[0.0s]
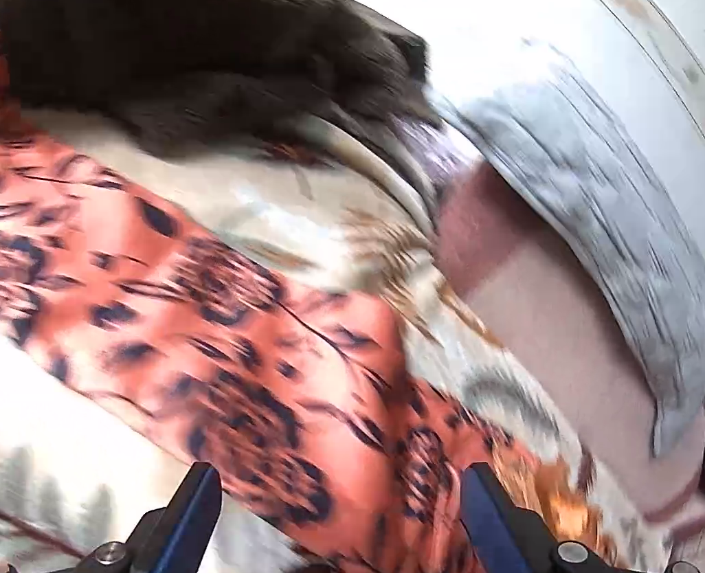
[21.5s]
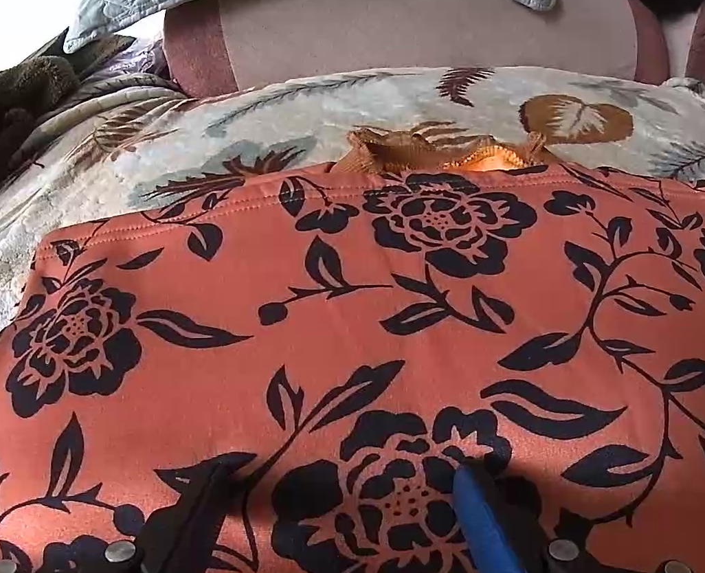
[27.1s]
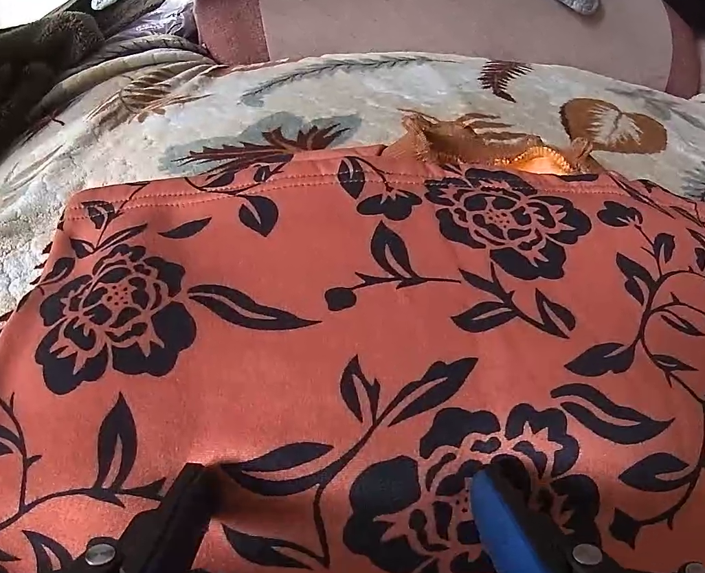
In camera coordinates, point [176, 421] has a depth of 117 mm.
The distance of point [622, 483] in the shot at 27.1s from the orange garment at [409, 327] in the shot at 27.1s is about 89 mm.
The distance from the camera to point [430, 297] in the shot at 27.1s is 153 mm.
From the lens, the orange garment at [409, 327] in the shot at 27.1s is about 144 mm away.
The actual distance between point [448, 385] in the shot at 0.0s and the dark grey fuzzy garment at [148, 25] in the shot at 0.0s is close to 378 mm.
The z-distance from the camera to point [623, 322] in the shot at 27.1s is 142 mm.
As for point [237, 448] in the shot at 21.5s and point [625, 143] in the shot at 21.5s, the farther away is point [625, 143] in the shot at 21.5s.
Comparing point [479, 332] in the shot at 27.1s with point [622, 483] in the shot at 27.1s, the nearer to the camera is point [622, 483] in the shot at 27.1s.
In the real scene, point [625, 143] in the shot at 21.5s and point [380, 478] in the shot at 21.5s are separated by 361 mm, point to point.
